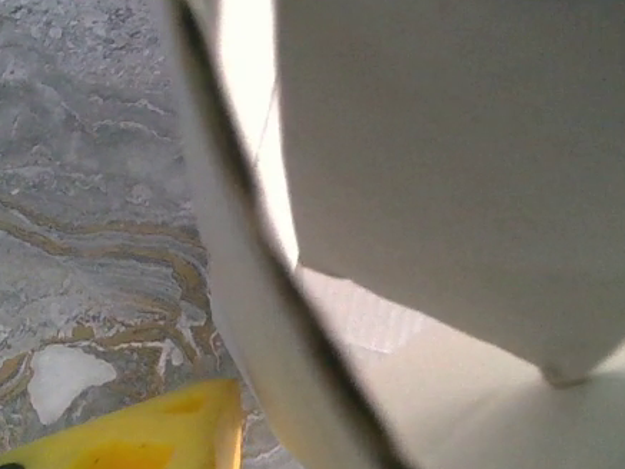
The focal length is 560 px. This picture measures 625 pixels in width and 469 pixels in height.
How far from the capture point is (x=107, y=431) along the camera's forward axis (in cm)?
7.3

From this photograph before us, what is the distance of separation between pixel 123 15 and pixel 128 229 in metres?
0.070

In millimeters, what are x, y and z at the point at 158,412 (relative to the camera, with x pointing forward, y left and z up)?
(78, 21, -24)

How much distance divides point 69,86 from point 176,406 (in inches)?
4.74

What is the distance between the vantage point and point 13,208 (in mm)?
154

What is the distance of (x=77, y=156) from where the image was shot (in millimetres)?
161

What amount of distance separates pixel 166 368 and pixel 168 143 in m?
0.065

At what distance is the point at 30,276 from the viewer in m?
0.152

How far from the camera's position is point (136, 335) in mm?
155

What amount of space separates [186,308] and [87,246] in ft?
0.107

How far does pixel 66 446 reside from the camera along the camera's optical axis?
6.9 centimetres

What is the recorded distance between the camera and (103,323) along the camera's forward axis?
15.4 cm

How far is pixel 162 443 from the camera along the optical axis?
0.235 feet

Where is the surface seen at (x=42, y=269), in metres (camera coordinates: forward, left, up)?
(0.153, 0.074, -0.010)
